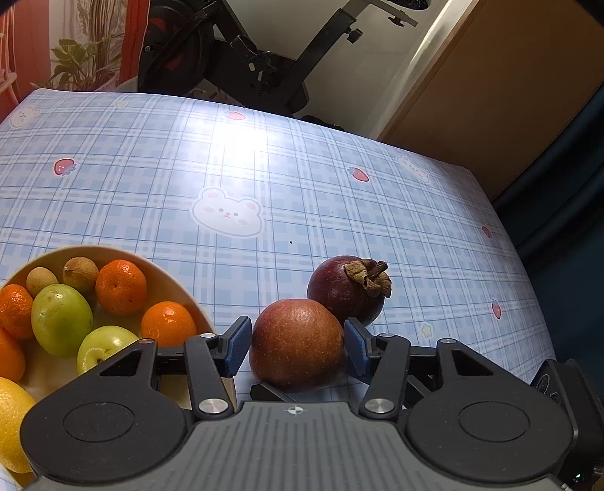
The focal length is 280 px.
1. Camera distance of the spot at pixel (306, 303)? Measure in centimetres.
14.9 cm or so.
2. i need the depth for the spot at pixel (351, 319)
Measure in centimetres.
It's 13.8 cm away.
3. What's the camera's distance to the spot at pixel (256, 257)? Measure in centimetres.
23.2 cm, roughly.
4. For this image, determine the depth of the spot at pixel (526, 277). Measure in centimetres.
It's 39.7 cm away.
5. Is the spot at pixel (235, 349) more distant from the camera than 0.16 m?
No.
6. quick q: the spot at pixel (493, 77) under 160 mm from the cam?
No.
